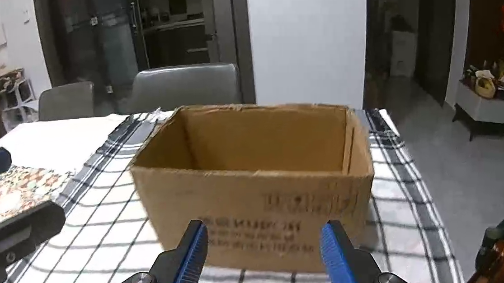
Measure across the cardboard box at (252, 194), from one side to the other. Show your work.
Actual size: about 20.4 cm
Edges: (252, 105), (252, 269)
Apparent size = 269 - 105 = 164 px
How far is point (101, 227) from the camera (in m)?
0.387
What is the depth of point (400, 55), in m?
3.031
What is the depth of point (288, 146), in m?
0.379
